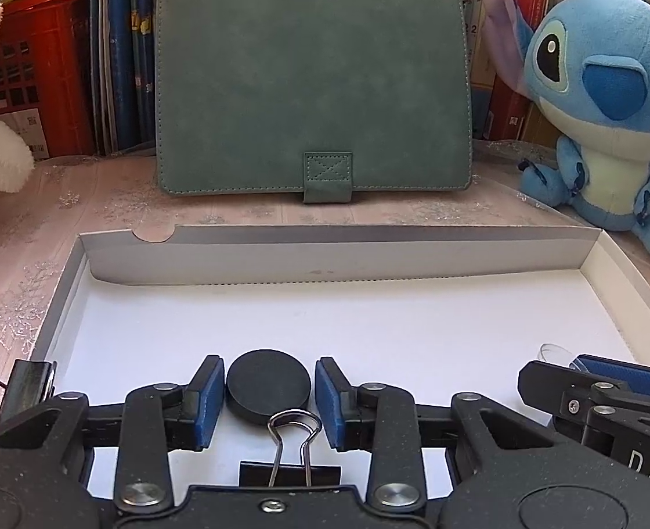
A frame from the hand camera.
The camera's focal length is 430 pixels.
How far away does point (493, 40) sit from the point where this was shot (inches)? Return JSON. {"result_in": 11.9}
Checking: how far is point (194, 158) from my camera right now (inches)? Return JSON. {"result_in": 10.1}
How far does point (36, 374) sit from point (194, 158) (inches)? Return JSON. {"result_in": 6.8}
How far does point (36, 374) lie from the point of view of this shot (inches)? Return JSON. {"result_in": 4.8}
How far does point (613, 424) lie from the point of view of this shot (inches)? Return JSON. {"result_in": 3.7}
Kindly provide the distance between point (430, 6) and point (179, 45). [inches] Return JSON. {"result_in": 7.0}
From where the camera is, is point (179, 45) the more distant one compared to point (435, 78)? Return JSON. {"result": false}
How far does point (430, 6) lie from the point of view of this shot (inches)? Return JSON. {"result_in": 10.5}
